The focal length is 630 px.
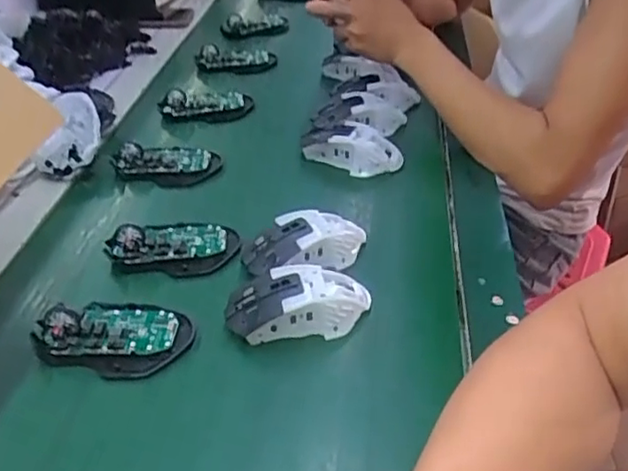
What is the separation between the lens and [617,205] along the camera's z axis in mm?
1507

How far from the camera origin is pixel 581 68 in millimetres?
610

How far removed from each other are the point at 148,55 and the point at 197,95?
0.19 meters

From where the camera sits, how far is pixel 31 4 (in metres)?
1.08

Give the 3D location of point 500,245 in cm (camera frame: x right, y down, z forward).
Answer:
(17.6, 1.0, 58.3)

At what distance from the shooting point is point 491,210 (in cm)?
62.6

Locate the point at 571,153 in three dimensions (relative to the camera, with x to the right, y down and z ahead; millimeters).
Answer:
(265, -84, 631)

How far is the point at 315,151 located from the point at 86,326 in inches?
12.25

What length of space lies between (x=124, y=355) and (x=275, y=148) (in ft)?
1.03

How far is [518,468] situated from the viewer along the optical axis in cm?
32.8

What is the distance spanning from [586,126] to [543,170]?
61mm

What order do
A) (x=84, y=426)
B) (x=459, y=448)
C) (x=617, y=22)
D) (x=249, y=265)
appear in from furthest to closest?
1. (x=617, y=22)
2. (x=249, y=265)
3. (x=84, y=426)
4. (x=459, y=448)

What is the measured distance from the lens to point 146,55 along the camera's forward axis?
0.94 meters

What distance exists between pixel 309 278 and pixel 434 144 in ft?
1.18

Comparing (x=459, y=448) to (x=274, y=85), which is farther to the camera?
(x=274, y=85)

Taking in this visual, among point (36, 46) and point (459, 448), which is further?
point (36, 46)

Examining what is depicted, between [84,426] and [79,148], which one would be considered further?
[79,148]

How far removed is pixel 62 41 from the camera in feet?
2.94

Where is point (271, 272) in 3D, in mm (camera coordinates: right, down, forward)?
(-34, 30, 514)

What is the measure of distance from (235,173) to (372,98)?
0.19 metres

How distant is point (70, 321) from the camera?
0.49 meters

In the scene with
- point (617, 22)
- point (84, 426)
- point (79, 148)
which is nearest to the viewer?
point (84, 426)

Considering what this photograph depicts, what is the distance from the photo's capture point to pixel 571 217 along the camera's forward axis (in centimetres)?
83.9
